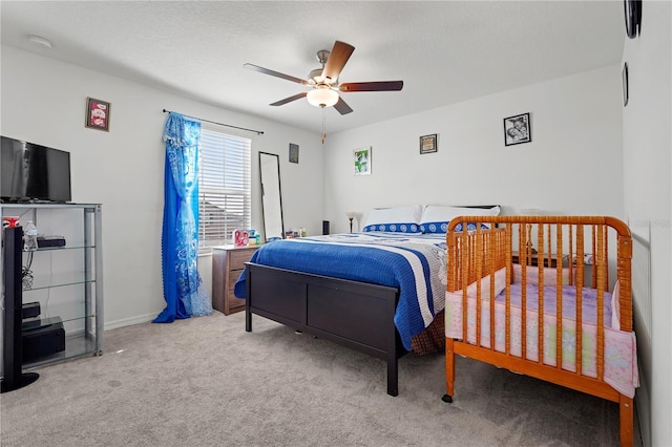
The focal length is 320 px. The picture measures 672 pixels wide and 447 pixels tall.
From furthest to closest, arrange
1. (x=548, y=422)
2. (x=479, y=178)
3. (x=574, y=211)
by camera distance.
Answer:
(x=479, y=178) > (x=574, y=211) > (x=548, y=422)

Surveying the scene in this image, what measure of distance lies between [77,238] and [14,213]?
45cm

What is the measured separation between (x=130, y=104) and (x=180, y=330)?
2.27 meters

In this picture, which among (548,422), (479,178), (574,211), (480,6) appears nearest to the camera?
(548,422)

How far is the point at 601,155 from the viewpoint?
2992mm

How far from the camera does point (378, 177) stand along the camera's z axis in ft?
15.4

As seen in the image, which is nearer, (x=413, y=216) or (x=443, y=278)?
(x=443, y=278)

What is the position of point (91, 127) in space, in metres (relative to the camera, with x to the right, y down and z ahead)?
(-2.25, -0.88, 2.96)

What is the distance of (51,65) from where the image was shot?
273cm

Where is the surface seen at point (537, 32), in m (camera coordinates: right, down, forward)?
(1.49, -1.42, 2.38)

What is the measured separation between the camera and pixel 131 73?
9.93ft

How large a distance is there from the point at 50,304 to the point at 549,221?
12.1 feet

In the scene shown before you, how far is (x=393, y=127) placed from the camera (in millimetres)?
4520

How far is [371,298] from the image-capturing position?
200 centimetres

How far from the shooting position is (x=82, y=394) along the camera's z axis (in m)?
1.88

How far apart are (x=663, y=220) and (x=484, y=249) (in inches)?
41.5

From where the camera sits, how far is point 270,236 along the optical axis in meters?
4.48

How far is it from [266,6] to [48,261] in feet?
8.80

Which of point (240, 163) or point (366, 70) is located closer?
point (366, 70)

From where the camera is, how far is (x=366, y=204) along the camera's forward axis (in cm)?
483

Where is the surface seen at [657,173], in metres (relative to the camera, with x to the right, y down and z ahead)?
(1.12, -0.17, 1.12)

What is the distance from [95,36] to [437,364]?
11.4 ft
